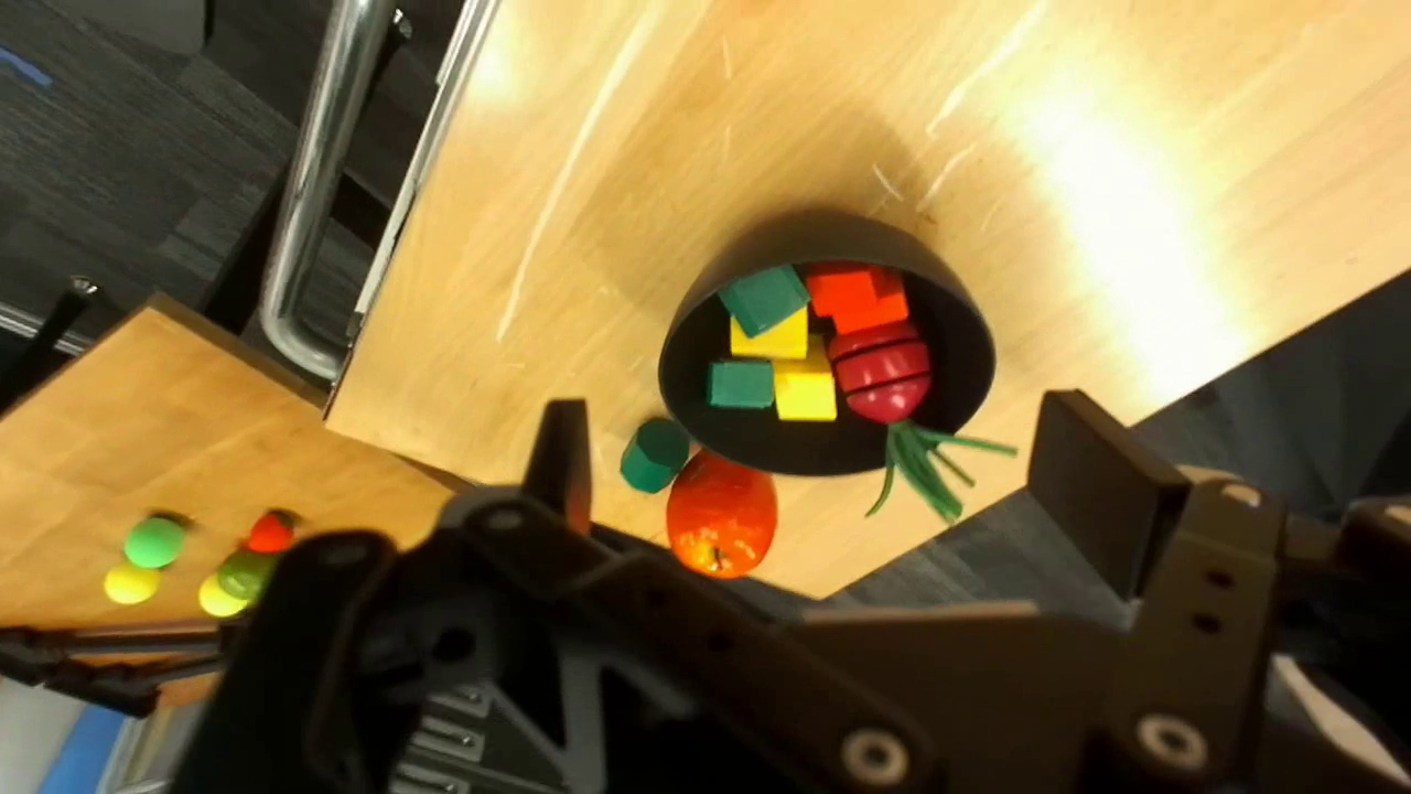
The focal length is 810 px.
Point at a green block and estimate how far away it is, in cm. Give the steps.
Pixel: (766, 296)
Endpoints: (733, 316), (797, 278)
Apparent size = √((797 − 733)² + (316 − 278)²) = 74 px
Real size ≈ 3.7 cm
Distance = focal length × real size ÷ apparent size = 810 × 3.7 ÷ 74 = 40.5 cm
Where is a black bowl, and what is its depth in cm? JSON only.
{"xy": [816, 235], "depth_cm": 39.0}
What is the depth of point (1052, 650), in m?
0.088
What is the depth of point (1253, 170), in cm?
37.9
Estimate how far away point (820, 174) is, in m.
0.394
